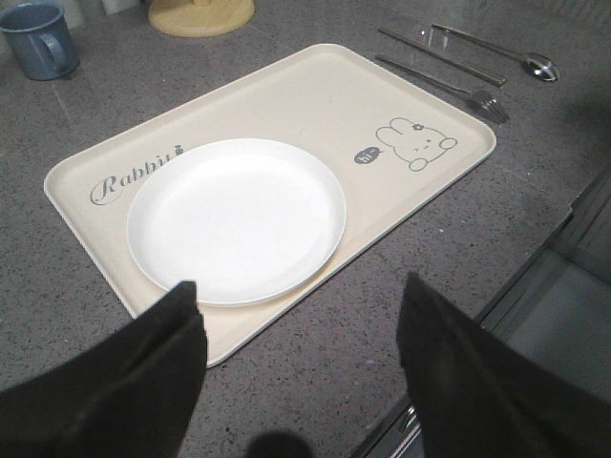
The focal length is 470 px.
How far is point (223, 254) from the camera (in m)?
0.386
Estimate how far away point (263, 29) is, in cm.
64.4
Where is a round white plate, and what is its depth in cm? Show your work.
Position in the image: (241, 217)
Endpoints: (129, 243), (343, 200)
Size in the image = sqrt((343 - 129)**2 + (243 - 200)**2) = 218 px
True size ~ 17.9 cm
Depth = focal length * true size / size in the image = 470 * 17.9 / 218 = 38.6 cm
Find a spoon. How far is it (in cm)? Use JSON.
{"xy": [539, 66], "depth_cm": 55.6}
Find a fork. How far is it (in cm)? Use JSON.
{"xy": [480, 100], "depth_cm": 52.0}
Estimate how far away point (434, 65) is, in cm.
57.2
